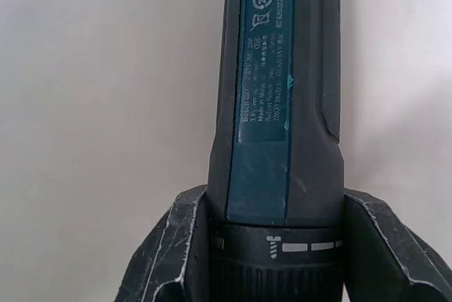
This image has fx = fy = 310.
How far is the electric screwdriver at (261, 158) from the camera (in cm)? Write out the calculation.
Actual span ≈ 3.3 cm
Edge pixels: (210, 158), (341, 158)
Span in pixels = 341 - 210 = 131 px
Depth = focal length * actual span / span in pixels = 310 * 3.3 / 131 = 7.8 cm
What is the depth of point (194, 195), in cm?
8.2
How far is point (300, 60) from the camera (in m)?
0.07
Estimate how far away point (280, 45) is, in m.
0.07
